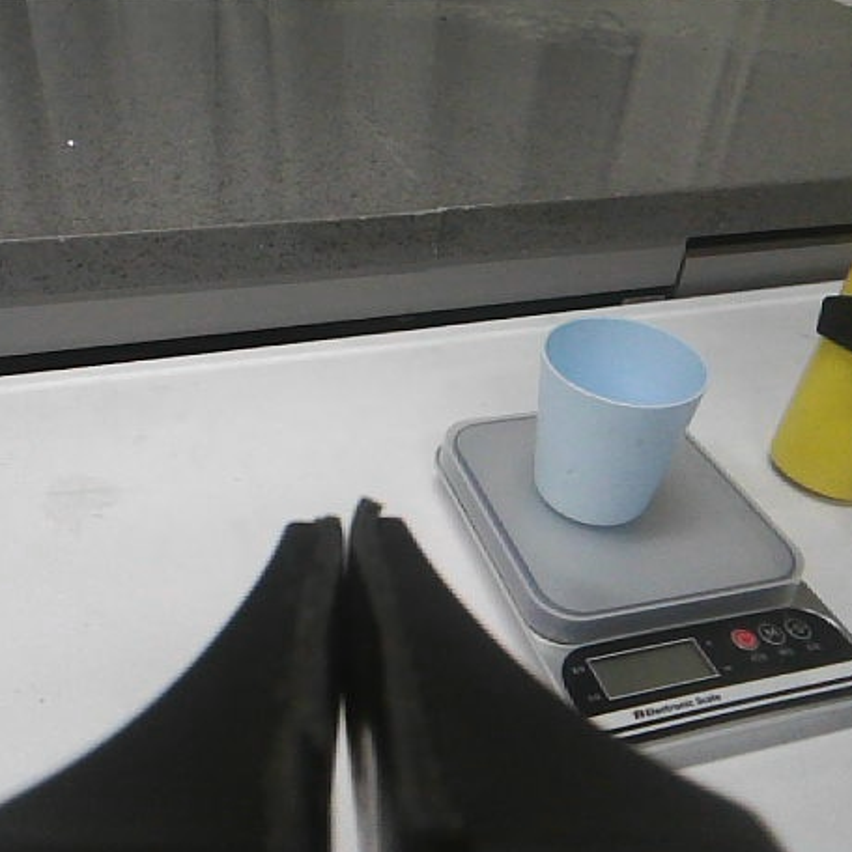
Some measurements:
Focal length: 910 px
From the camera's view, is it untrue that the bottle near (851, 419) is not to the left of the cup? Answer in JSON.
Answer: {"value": "no"}
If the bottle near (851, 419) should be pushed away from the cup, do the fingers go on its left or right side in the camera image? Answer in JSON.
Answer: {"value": "left"}
